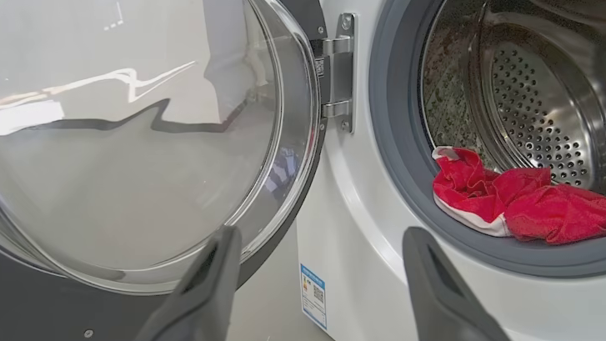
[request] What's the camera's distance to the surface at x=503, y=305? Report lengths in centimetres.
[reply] 39.8 centimetres
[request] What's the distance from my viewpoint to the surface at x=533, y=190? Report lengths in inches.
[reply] 16.8 inches
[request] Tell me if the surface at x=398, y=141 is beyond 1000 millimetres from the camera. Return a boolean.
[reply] false
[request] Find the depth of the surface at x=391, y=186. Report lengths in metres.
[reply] 0.479 metres
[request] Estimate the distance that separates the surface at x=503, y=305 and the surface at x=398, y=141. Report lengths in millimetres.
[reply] 201 millimetres
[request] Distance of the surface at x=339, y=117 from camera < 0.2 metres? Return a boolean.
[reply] false
